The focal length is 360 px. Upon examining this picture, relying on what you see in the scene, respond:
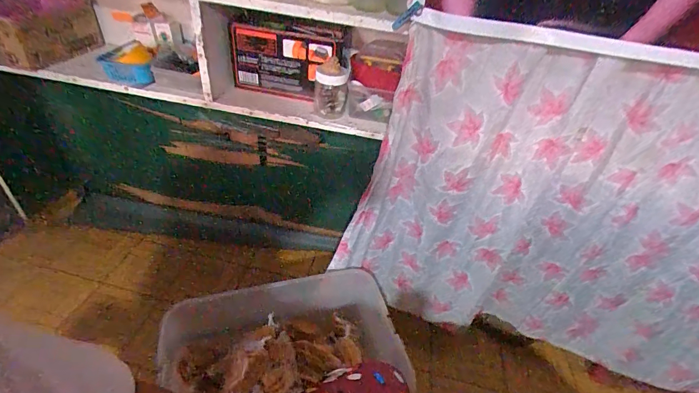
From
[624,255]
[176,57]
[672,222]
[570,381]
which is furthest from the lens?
[570,381]

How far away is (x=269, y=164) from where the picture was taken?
131.8 cm

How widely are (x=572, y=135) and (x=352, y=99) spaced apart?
0.45 metres

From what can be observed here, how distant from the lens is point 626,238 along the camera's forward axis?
81.1 centimetres

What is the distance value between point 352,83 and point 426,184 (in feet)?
0.93

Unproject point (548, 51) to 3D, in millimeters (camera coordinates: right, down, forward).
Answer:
(326, -238, 583)

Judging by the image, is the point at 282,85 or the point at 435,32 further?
the point at 282,85

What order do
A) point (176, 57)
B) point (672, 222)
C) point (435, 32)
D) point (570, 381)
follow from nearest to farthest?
point (435, 32), point (672, 222), point (176, 57), point (570, 381)

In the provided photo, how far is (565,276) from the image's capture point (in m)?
0.92

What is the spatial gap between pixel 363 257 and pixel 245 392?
422 millimetres

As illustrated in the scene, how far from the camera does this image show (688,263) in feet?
2.63

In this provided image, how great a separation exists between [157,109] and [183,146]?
0.16 metres

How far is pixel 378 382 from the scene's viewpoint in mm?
472

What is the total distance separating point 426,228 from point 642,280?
53.7 centimetres

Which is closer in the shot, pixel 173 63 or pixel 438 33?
pixel 438 33

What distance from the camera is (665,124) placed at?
2.126ft

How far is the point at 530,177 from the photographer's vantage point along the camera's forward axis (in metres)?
0.74

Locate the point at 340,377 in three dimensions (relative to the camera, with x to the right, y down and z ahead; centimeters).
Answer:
(-1.2, 24.4, 48.1)

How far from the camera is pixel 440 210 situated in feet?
2.68

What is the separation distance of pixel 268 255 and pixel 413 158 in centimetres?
83.7

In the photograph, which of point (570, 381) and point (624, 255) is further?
point (570, 381)

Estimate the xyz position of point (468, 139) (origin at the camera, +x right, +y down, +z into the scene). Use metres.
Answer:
(0.232, -0.111, 0.697)

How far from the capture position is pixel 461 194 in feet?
2.53
